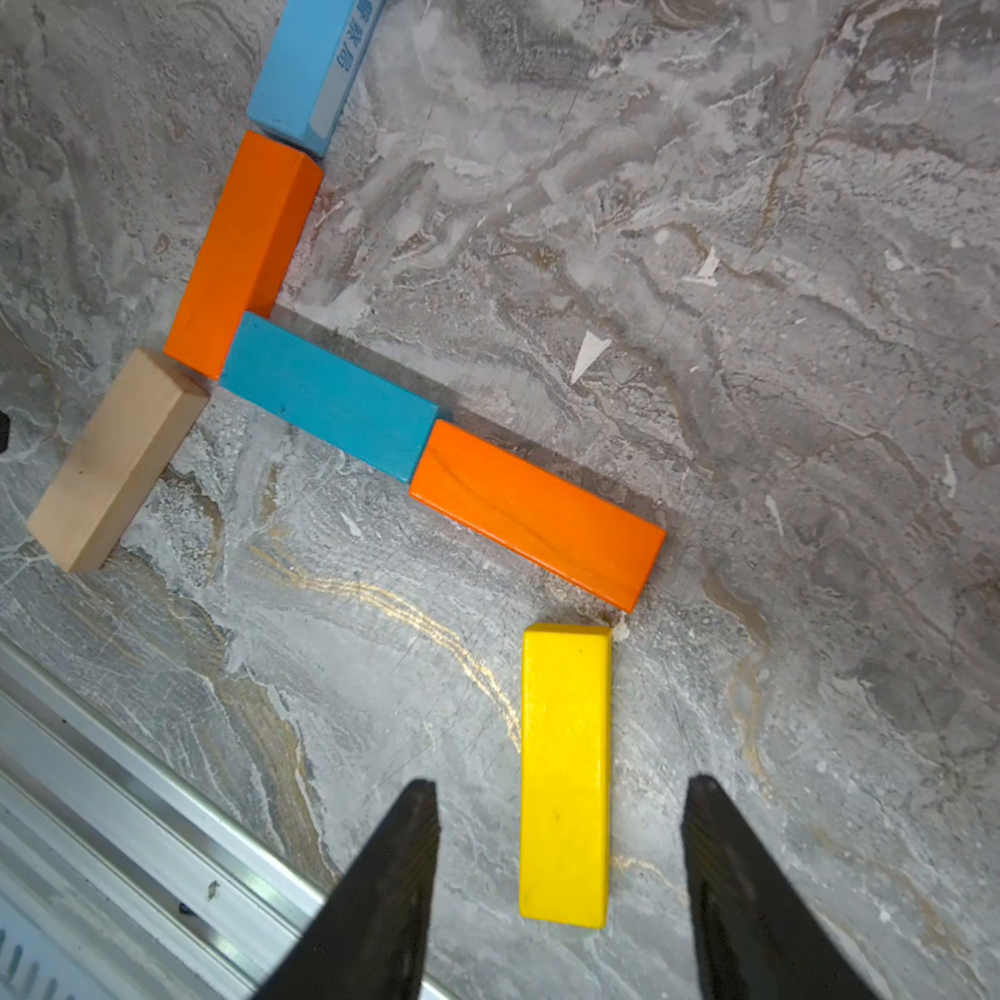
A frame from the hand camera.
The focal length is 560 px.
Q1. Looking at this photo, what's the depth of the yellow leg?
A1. 18.9 cm.

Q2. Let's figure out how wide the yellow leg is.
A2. 3.1 cm.

